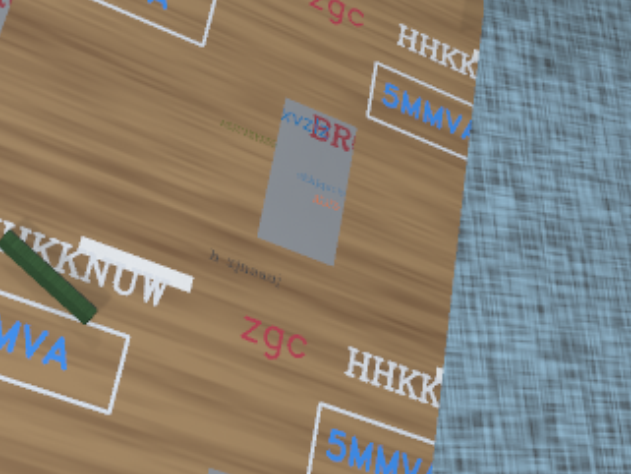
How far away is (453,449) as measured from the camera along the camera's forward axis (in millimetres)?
428

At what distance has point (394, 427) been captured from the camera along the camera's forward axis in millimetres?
417

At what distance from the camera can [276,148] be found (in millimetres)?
426

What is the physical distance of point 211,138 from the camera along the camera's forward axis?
0.413m

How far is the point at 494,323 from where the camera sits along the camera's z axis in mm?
455

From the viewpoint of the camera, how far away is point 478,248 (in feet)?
1.519
